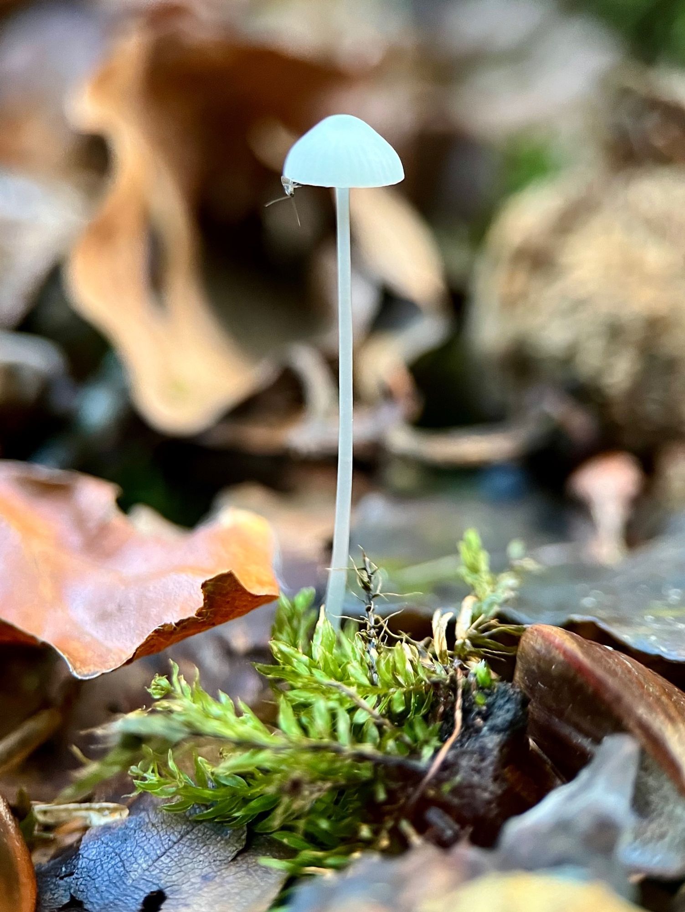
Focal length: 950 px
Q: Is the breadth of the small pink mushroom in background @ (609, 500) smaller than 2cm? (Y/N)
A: Y
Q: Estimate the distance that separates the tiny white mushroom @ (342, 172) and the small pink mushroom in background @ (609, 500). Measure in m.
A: 0.076m
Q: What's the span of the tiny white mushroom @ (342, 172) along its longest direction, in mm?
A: 41mm
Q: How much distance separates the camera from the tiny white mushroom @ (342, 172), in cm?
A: 7.4cm
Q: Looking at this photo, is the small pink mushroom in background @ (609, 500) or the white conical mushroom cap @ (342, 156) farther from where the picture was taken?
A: The small pink mushroom in background
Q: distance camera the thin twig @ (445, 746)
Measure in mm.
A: 67mm
